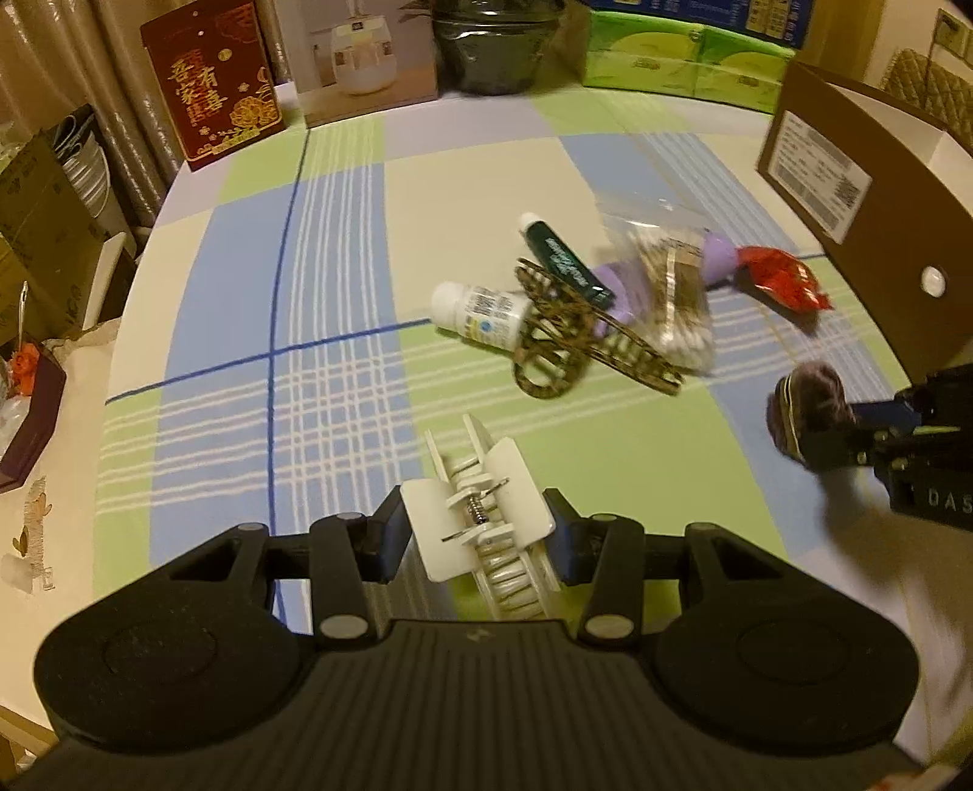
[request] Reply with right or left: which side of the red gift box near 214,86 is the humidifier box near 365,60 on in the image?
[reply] Right.
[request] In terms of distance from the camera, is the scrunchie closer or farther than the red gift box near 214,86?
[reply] Closer.
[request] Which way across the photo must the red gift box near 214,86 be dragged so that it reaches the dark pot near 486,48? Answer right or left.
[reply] Right.
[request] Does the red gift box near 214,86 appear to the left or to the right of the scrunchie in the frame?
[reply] Left.
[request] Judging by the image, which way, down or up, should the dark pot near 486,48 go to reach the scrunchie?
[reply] Down.
